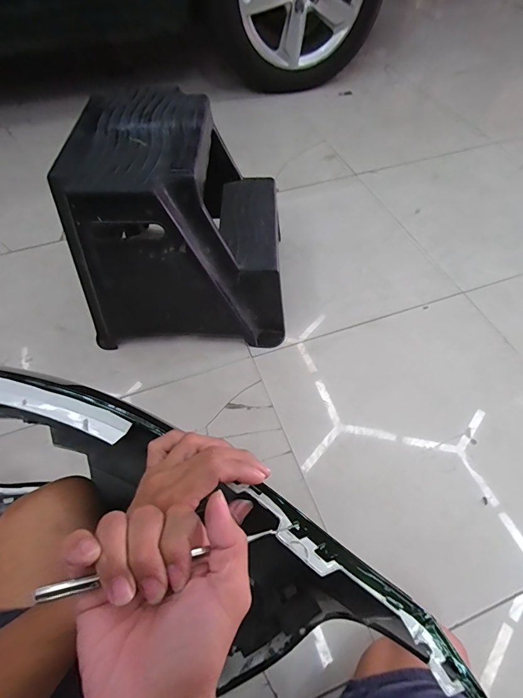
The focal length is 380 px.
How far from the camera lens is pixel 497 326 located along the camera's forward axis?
0.986 metres

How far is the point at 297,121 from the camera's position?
1581 millimetres

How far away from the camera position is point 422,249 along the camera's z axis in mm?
1136

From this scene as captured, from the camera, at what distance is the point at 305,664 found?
578 mm

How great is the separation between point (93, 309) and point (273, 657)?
0.732m

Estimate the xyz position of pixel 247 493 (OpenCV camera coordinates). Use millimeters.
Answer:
(-11, 108, 287)

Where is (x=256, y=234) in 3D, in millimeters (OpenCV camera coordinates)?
(-12, -261, 874)

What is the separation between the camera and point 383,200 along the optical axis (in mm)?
1260

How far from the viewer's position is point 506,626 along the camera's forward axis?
24.20 inches

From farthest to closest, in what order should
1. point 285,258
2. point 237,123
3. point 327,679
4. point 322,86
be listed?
point 322,86 → point 237,123 → point 285,258 → point 327,679

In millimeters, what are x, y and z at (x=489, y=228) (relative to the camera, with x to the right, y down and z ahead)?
(702, -371, 1186)

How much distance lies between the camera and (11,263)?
1.118 meters

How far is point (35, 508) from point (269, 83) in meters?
1.977

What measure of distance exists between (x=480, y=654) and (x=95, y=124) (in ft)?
3.687

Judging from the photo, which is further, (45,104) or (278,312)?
(45,104)

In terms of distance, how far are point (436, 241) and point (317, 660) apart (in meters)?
1.075

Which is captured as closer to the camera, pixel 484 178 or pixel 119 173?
pixel 119 173

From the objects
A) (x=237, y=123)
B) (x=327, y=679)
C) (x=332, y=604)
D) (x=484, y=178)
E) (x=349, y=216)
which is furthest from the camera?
(x=237, y=123)

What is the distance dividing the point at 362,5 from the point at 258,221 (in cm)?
135.7

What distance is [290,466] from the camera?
767mm

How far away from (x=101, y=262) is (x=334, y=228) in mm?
707

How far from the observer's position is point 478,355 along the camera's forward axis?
91.2 centimetres

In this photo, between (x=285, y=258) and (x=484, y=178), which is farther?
(x=484, y=178)
